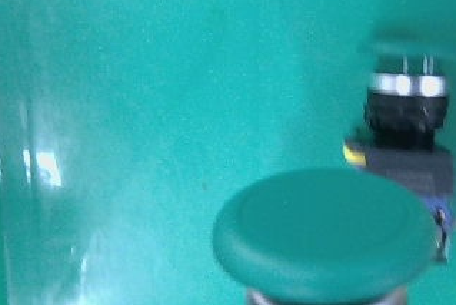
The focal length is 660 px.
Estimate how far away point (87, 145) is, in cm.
26.3
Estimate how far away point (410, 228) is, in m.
0.12
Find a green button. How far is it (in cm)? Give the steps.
Position in the image: (309, 236)
Opposite edges: (213, 238), (432, 238)
Size in the image = 432 - 213 = 219 px
Real size ≈ 3.9 cm
Depth = focal length · real size / size in the image = 660 · 3.9 / 219 = 11.8 cm
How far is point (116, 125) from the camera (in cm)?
26.1
